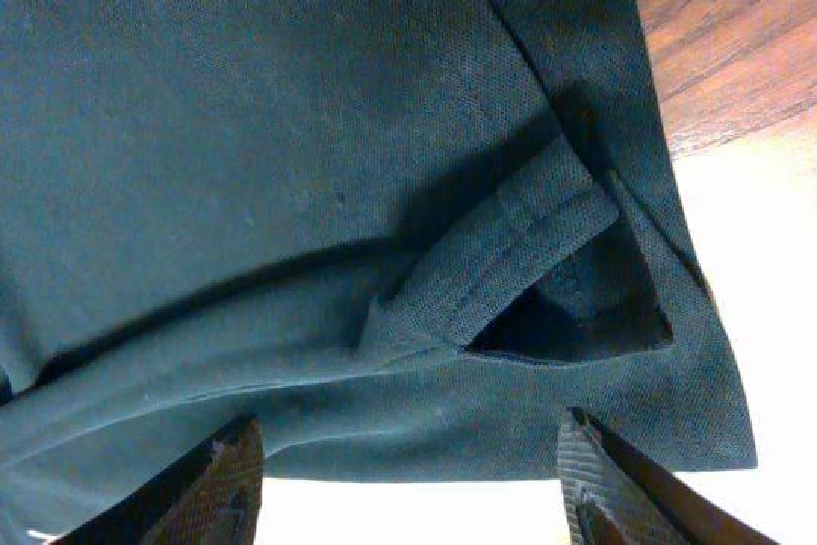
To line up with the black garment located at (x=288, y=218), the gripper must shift left.
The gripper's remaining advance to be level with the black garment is 7.9 cm.
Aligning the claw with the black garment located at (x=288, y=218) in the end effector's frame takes 3.9 cm left and 2.1 cm up.
